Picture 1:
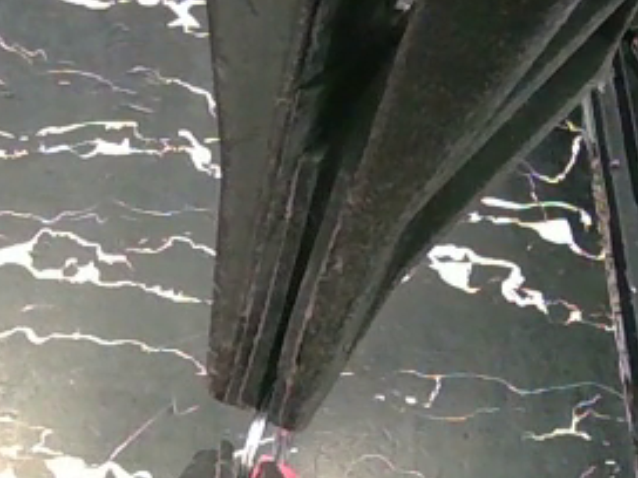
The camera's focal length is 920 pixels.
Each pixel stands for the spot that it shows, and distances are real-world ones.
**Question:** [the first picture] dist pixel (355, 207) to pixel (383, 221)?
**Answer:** 0.4 cm.

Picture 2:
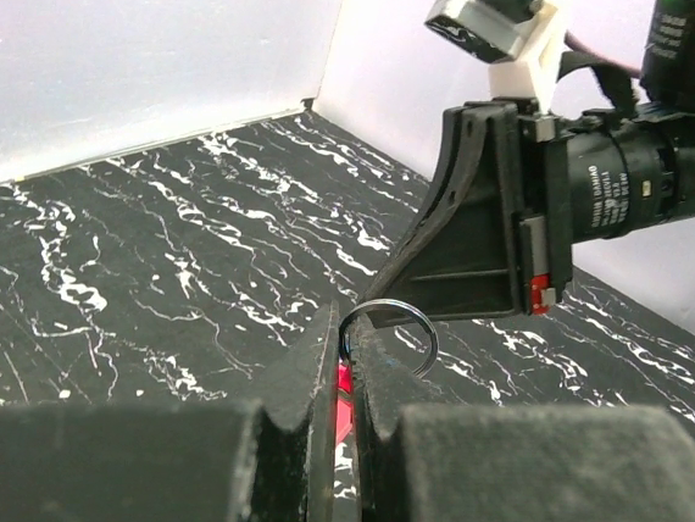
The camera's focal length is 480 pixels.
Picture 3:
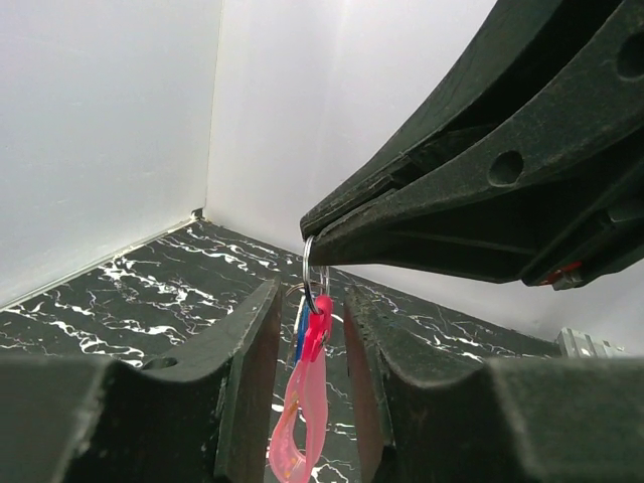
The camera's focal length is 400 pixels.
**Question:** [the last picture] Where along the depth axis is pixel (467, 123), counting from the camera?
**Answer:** 11.4 cm.

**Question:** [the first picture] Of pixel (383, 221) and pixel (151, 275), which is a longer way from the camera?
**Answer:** Pixel (151, 275).

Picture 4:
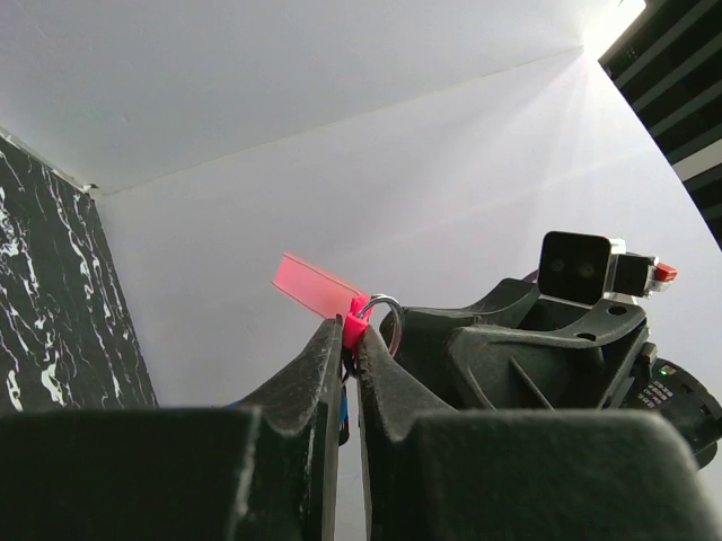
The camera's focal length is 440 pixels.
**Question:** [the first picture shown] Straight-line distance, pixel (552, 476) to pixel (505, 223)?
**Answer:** 12.5 cm.

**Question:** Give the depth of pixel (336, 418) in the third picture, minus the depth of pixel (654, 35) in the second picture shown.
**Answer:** 22.6 cm.

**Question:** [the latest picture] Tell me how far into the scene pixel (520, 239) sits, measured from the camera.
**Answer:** 77.1 cm.

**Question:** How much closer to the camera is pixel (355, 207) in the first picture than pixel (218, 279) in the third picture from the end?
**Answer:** 35.2 cm.

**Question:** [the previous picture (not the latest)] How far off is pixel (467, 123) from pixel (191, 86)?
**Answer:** 71.7 cm.

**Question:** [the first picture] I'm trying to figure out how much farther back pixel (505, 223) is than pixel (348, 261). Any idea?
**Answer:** 33.6 cm.

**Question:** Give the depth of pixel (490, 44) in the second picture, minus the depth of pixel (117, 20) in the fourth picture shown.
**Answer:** -24.8 cm.

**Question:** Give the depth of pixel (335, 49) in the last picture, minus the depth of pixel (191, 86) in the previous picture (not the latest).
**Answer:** -9.6 cm.

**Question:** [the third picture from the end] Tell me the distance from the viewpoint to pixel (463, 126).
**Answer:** 22.1 cm.

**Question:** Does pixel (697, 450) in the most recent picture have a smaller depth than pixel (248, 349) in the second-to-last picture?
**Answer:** No.

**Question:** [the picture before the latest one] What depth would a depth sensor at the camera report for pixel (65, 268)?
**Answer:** 58.5 cm.

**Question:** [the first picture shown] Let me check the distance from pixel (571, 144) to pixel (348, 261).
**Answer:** 39.7 cm.

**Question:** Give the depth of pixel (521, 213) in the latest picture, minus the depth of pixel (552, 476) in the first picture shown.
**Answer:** 39.2 cm.

